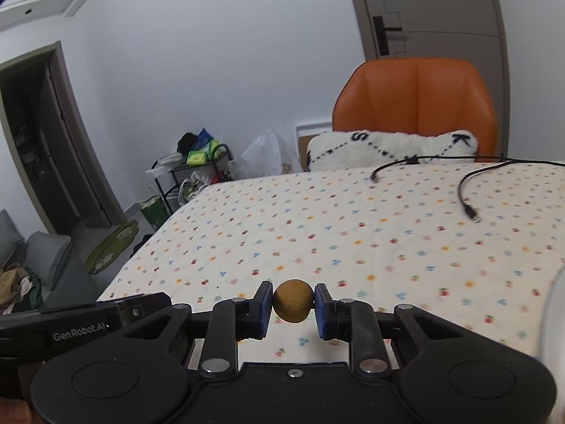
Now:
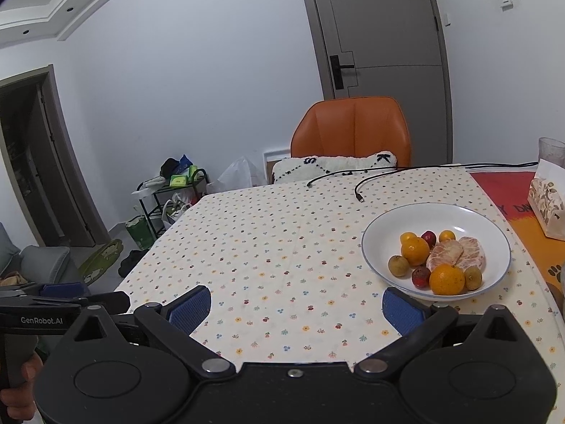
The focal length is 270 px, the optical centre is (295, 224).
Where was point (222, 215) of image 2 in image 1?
[226, 228]
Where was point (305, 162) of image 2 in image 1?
[352, 138]
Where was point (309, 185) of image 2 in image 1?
[374, 178]
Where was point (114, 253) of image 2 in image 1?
[129, 236]
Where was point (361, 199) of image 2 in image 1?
[475, 217]
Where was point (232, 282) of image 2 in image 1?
hidden
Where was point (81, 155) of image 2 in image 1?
[93, 132]
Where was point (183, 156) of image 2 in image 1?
[203, 130]
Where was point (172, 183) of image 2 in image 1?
[189, 161]
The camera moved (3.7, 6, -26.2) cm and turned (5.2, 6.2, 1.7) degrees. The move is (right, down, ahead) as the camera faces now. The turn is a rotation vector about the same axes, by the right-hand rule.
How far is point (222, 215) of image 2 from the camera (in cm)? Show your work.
In image 1: (226, 228)
Lens distortion: small
Corrected for the turn = (226, 228) rotated by (-5.2, -6.2, -1.7) degrees = (194, 256)
Shift in y = 256 - 215 = 41 px
Pixels from centre = 256 - 224 = 32 px
Depth = (focal length * move down - pixels from centre * move ahead) / shift = (270 * 6 - 32 * (-26.2)) / 41 = (1620 - (-838.4)) / 41 = 2458.4 / 41 = 60.0 cm
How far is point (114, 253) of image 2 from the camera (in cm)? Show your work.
In image 1: (129, 236)
Lens distortion: too large to triangulate
Estimated depth ≈ 213.2 cm
